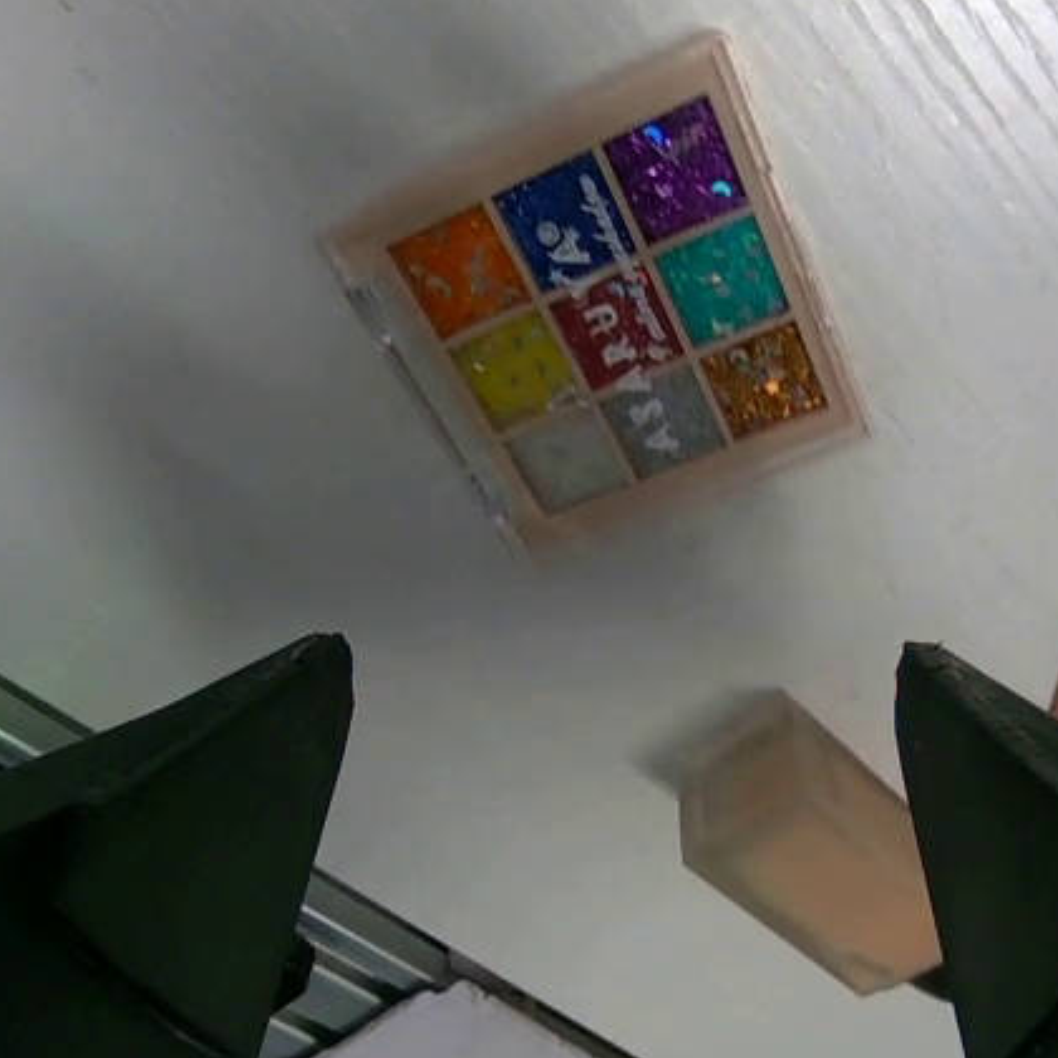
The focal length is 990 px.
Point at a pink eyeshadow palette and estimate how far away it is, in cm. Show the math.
Location: (590, 298)
Edges: (409, 388), (789, 231)
Size in the image = √((789 − 409)² + (388 − 231)²) = 411 px
Real size ≈ 7.1 cm
Distance = focal length × real size / size in the image = 990 × 7.1 / 411 = 17.1 cm
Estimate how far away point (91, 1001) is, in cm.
8.4
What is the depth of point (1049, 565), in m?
0.20
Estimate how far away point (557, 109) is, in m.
0.15
